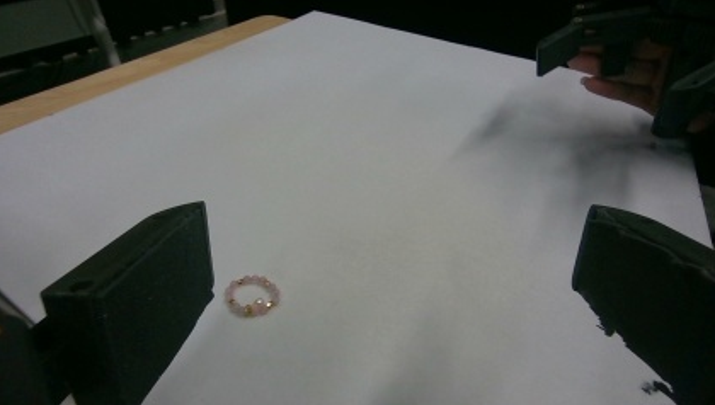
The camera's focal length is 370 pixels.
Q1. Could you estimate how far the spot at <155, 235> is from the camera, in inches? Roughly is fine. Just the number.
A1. 3

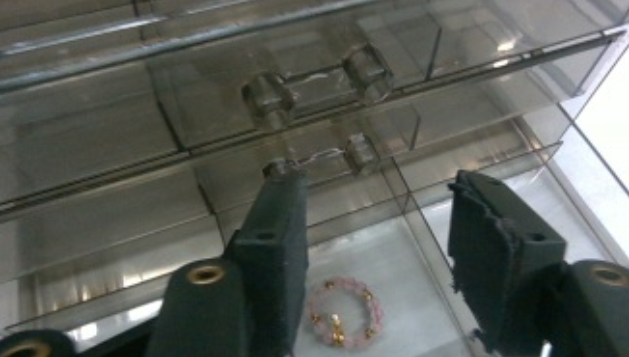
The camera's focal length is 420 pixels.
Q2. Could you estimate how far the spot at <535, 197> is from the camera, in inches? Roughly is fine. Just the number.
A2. 7

